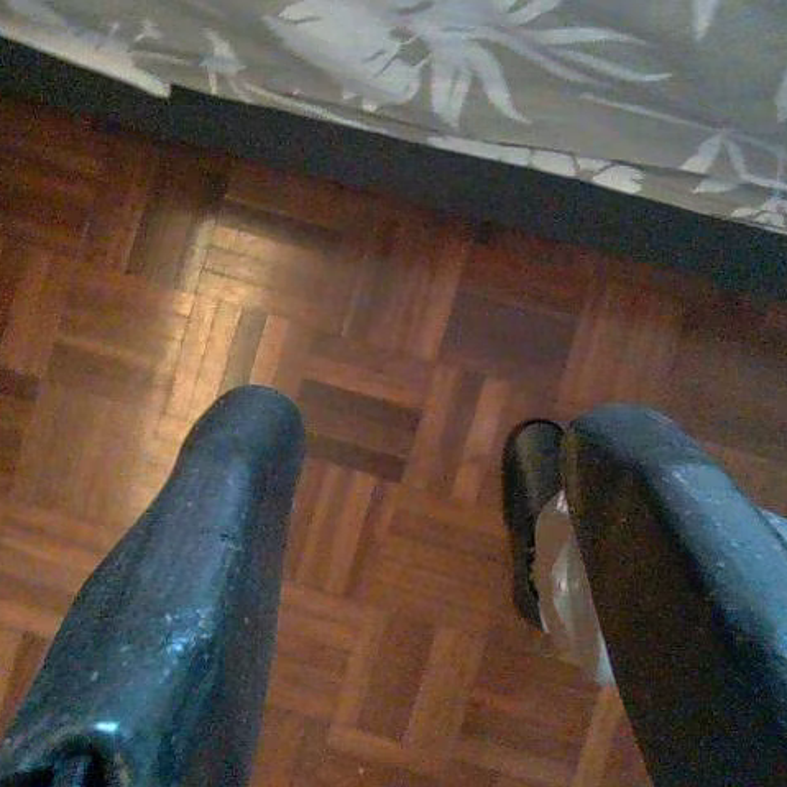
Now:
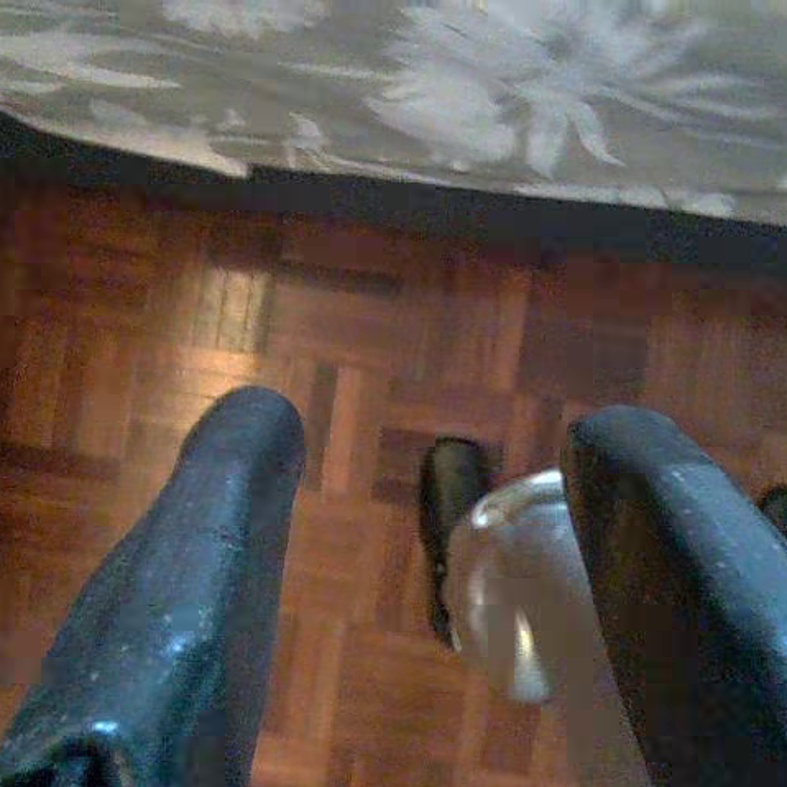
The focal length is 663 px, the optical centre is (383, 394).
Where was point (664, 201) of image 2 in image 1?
[575, 170]
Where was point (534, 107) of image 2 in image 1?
[431, 46]
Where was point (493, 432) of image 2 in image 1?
[412, 399]
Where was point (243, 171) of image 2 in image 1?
[166, 91]
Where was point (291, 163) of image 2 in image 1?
[212, 88]
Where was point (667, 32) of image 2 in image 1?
out of view
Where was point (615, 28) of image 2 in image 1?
out of view
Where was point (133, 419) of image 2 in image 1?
[59, 340]
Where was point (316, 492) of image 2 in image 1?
hidden
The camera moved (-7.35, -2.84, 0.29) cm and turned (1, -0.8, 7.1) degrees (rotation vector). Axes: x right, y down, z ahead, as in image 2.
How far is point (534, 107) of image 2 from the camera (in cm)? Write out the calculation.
Match in image 1: (431, 46)
Lens distortion: small
With the camera's turn undone = (431, 46) rotated by (-1, 0.8, -7.1) degrees = (397, 57)
Shift in x = 397 − 534 = -137 px
Pixels from centre = 397 − 383 = 14 px
Depth = (focal length × move right − pixels from centre × move ahead) / shift = (663 × (-7.35) − 14 × 0.29) / (-137) = (-4873.05 − 4.06) / (-137) = -4877.11 / (-137) = 35.6 cm
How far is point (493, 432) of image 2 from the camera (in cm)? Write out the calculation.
Match in image 1: (412, 399)
Lens distortion: small
With the camera's turn undone = (412, 399) rotated by (-1, 0.8, -7.1) degrees = (422, 406)
Shift in x = 422 − 493 = -71 px
Pixels from centre = 422 − 383 = 39 px
Depth = (focal length × move right − pixels from centre × move ahead) / shift = (663 × (-7.35) − 39 × 0.29) / (-71) = (-4873.05 − 11.31) / (-71) = -4884.36 / (-71) = 68.8 cm
